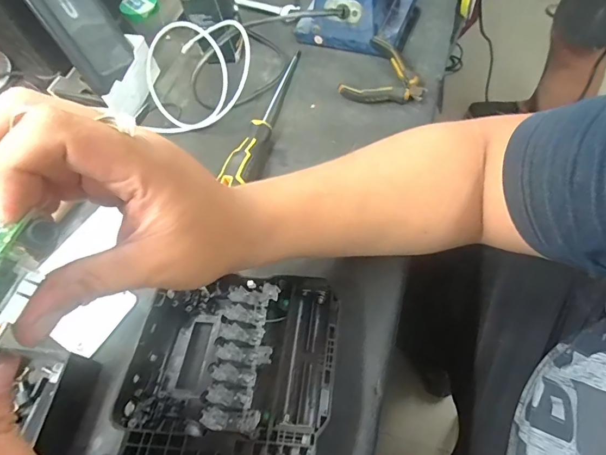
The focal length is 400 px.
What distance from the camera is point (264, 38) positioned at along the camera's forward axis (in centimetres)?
55.6

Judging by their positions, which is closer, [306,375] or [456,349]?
[306,375]

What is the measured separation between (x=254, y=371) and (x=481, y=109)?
1336mm

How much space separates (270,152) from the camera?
1.501ft

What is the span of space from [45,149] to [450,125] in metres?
0.30

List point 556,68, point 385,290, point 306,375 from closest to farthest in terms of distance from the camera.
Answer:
1. point 306,375
2. point 385,290
3. point 556,68

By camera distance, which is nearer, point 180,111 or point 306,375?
point 306,375

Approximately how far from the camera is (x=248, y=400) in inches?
12.23

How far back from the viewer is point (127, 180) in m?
0.19

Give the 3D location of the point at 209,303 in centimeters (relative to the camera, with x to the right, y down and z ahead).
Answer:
(-8.3, 6.9, 36.5)

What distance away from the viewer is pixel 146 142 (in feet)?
0.64

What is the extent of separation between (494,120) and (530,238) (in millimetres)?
118

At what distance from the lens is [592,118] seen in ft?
0.81

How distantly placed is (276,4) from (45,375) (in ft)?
1.81

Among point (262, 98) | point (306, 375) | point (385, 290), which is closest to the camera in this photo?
point (306, 375)

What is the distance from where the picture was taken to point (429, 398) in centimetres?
95.8

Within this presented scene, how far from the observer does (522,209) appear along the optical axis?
29.4 centimetres

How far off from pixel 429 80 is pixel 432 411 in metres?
0.79

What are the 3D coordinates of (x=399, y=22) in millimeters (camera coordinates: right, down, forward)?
(128, -271, 515)

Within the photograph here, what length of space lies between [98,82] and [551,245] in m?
0.48

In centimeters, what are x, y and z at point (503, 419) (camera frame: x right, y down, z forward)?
(22.6, 21.6, 42.7)

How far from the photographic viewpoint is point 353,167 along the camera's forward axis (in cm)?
30.9

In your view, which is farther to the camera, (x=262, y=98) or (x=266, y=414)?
(x=262, y=98)
